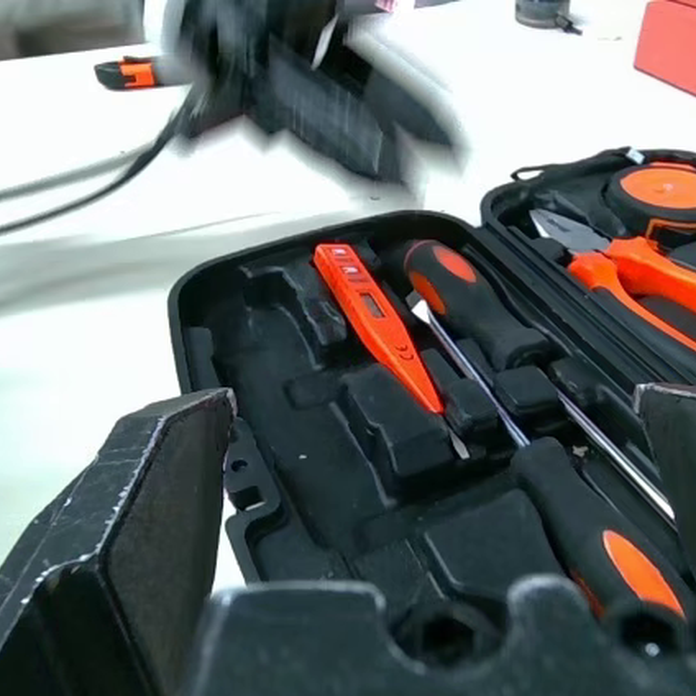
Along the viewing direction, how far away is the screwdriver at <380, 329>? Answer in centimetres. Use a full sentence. The z-distance from the camera to the screwdriver at <380, 329> is 24.5 centimetres.
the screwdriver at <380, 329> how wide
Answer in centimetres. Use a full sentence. The screwdriver at <380, 329> measures 1.7 centimetres across.
